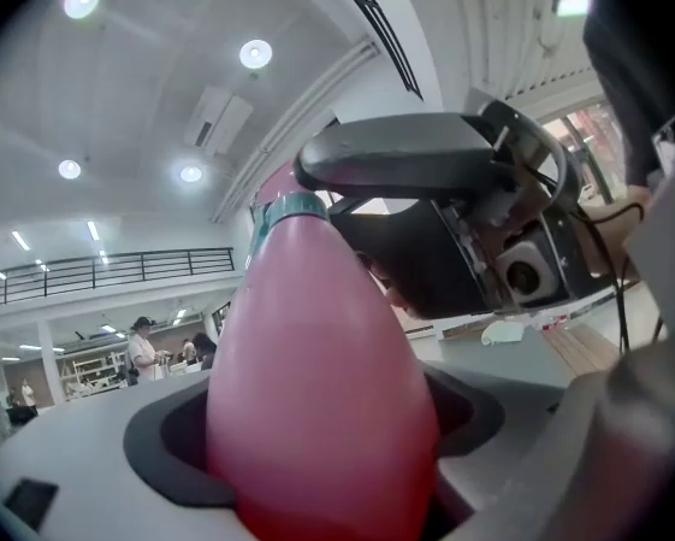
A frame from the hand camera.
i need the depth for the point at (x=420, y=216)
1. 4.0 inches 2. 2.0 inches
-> 1. 4.0 inches
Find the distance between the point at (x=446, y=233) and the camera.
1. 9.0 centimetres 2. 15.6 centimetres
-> 1. 9.0 centimetres
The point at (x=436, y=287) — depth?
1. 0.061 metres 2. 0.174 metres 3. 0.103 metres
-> 3. 0.103 metres
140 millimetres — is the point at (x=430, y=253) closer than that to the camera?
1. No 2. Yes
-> 2. Yes
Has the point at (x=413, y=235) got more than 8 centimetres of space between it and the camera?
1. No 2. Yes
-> 2. Yes
